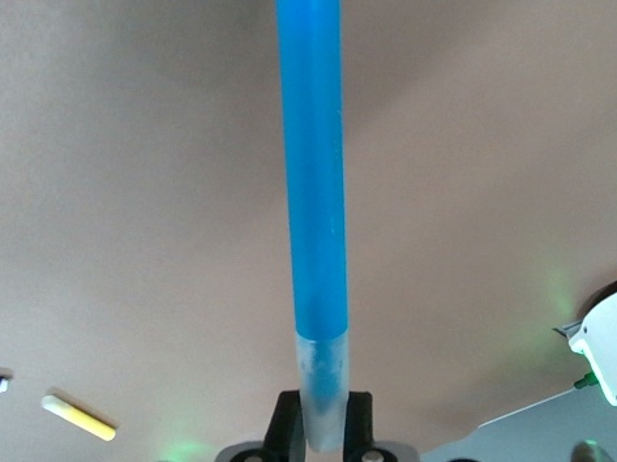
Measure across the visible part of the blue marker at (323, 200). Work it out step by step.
Physical span ~ 1.4 cm
Opposite edges: (289, 202), (344, 199)
Span in the image = sqrt((344 - 289)**2 + (202 - 199)**2) = 55 px
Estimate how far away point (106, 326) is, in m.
0.494
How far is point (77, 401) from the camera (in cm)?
61.7
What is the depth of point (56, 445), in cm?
71.9
